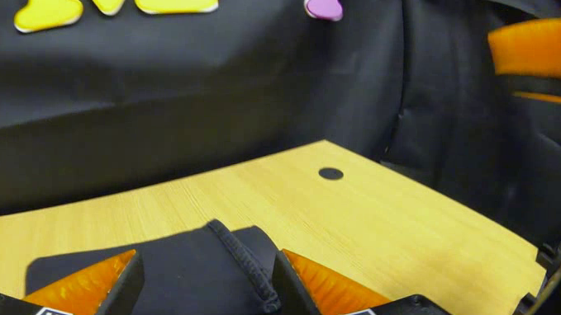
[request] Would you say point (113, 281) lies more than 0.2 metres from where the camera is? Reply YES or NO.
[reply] NO
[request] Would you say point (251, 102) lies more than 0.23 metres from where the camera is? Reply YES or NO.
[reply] YES
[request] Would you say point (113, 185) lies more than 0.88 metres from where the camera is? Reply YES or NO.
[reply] NO
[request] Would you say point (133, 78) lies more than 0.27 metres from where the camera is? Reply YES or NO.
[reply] YES
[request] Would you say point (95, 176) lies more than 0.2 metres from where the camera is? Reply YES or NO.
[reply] YES
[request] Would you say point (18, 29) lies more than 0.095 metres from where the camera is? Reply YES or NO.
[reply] YES
